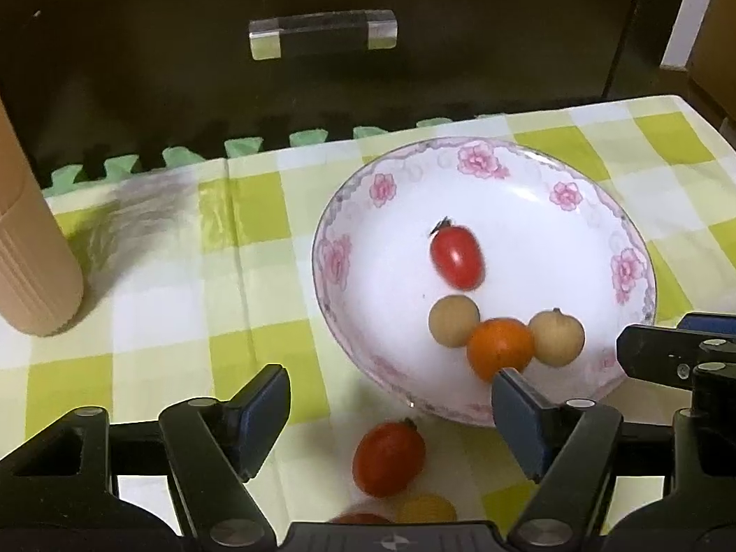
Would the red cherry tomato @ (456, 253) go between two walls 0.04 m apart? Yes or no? yes
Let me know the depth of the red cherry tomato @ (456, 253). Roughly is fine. 0.28 m
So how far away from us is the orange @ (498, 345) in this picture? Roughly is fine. 0.23 m
